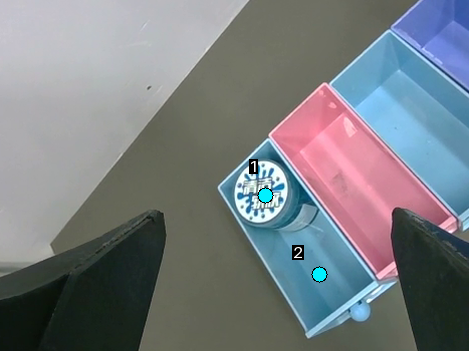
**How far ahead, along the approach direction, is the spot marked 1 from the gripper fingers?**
13.5 cm

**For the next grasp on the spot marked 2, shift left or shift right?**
Right

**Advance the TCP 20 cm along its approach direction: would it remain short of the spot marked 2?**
No

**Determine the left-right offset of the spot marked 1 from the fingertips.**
0.9 cm to the left

